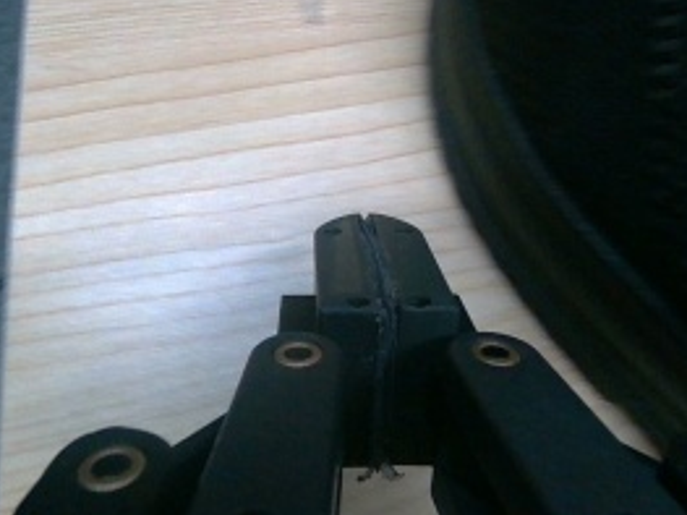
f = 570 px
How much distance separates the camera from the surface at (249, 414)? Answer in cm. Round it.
6 centimetres

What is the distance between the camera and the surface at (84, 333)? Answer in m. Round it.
0.11 metres

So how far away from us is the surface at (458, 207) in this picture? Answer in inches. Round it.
5 inches

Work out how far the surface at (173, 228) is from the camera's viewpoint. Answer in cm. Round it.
13 centimetres

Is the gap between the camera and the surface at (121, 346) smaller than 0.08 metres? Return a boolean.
false

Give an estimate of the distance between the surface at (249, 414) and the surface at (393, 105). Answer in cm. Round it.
10 centimetres

